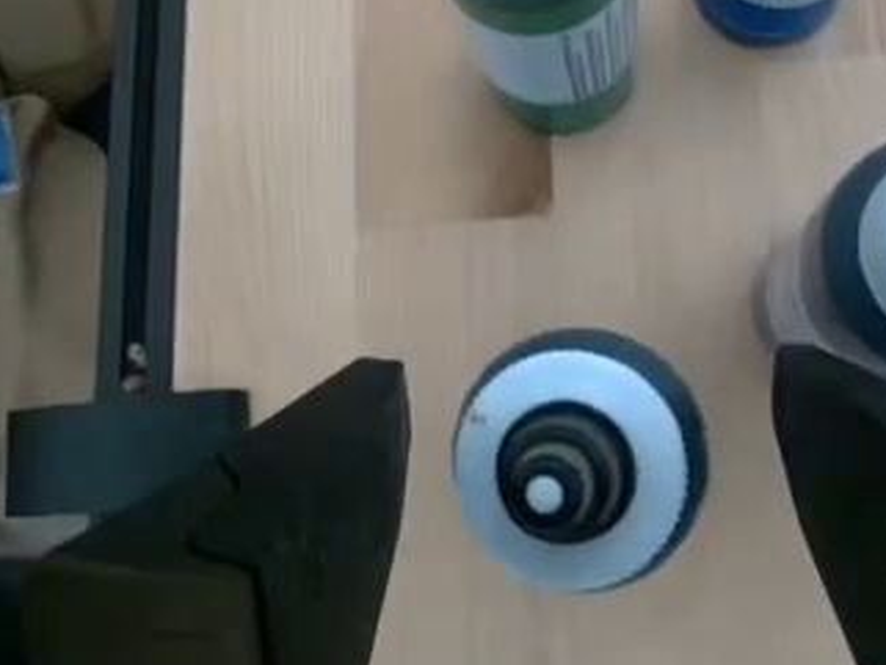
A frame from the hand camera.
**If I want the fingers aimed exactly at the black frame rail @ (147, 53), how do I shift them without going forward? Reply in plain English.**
Translate 0.103 m left and 0.017 m up.

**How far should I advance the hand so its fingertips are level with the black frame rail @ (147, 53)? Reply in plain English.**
The black frame rail @ (147, 53): 0.133 m.

